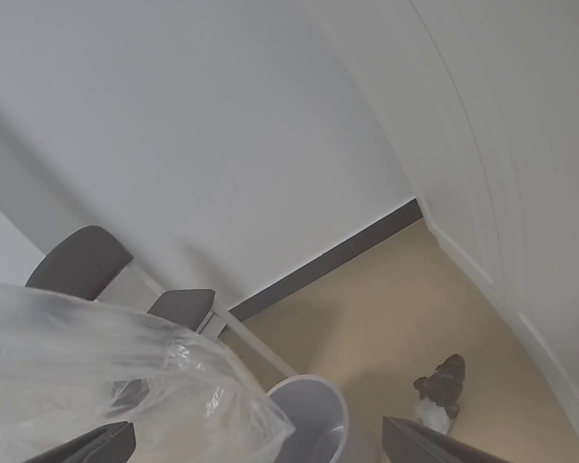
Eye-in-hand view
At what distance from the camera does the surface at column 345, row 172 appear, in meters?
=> 0.971 m
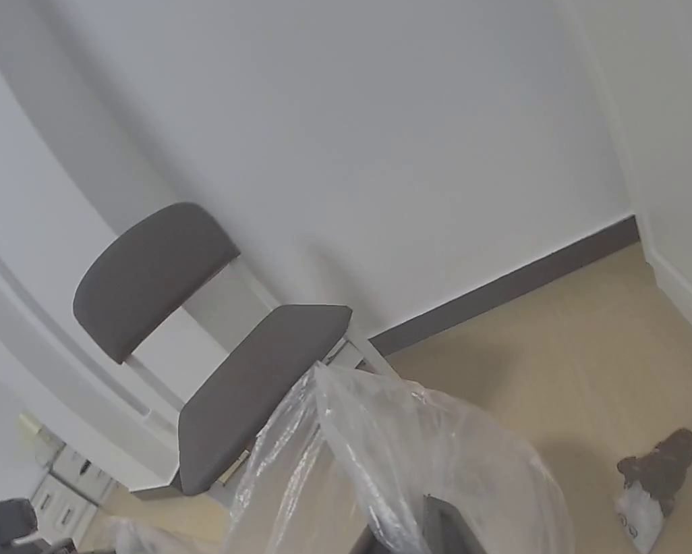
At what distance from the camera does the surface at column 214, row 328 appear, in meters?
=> 0.956 m
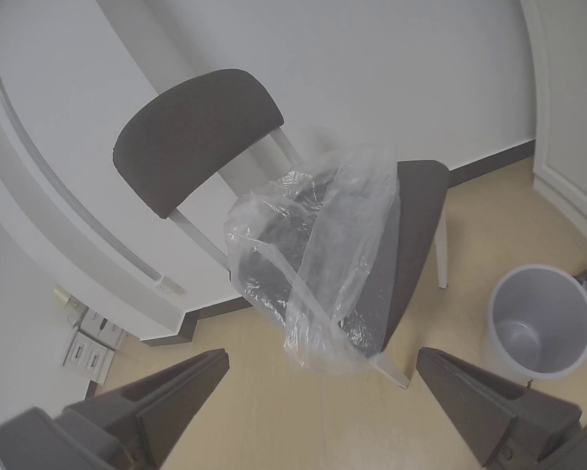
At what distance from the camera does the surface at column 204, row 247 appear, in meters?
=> 0.441 m
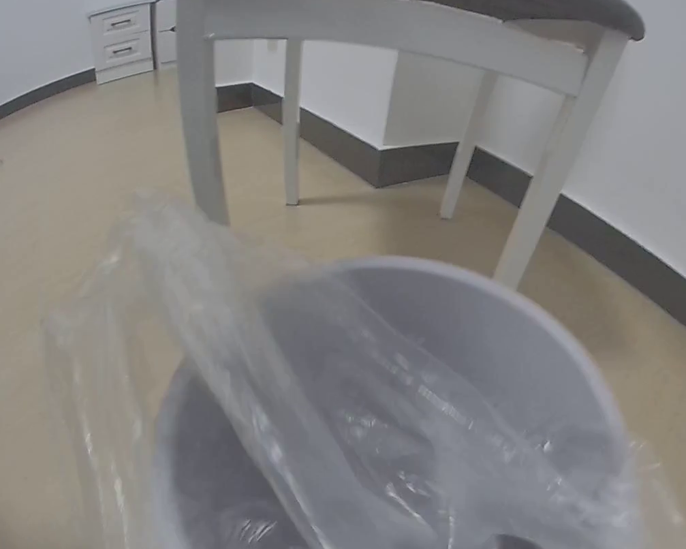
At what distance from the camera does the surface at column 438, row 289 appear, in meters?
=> 0.230 m
